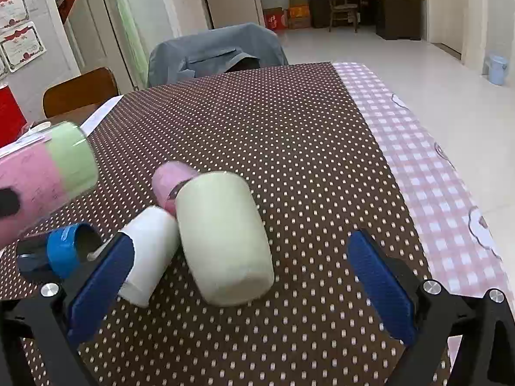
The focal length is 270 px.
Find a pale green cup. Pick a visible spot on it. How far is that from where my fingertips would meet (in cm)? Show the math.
Where the fingertips would meet: at (243, 232), depth ≈ 12.9 cm
Pale green cup: at (226, 237), depth ≈ 20.1 cm
Ahead = object depth − fingertip depth = 20.1 − 12.9 = 7.2 cm
Right of the fingertips ≈ -1.2 cm
Down from the fingertips ≈ 2.4 cm
Total distance = √(ahead² + right² + down²) = √(7.2² + (-1.2)² + 2.4²) = 7.7 cm
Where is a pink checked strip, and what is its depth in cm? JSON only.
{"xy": [426, 167], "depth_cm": 28.8}
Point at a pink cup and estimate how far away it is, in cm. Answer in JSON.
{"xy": [170, 180], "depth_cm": 28.1}
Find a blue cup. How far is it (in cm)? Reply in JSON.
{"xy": [70, 245], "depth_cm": 22.3}
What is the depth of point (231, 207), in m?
0.220
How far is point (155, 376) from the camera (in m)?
0.164
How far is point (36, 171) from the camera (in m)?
0.153
